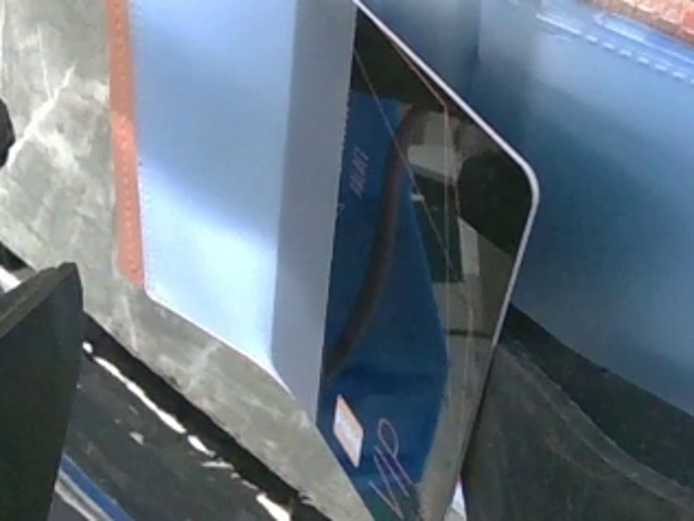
<question>Tell me how far into the scene pixel (554,68) sits, measured from the camera. Measure in cm.</question>
<answer>Approximately 12.1 centimetres.</answer>
<question>Tell me how far into the scene pixel (574,47) sits, measured from the camera. Measure in cm.</question>
<answer>Approximately 11.8 centimetres.</answer>
<question>Tell me how far into the scene pixel (147,149) sits, measured from the camera. Measure in cm.</question>
<answer>Approximately 18.6 centimetres.</answer>
<question>Tell me how far into the scene pixel (568,508) sits, measured from the camera. Measure in cm.</question>
<answer>Approximately 8.4 centimetres.</answer>
<question>Tell me how far into the scene pixel (217,268) sits, measured from the camera. Measure in cm.</question>
<answer>Approximately 18.9 centimetres.</answer>
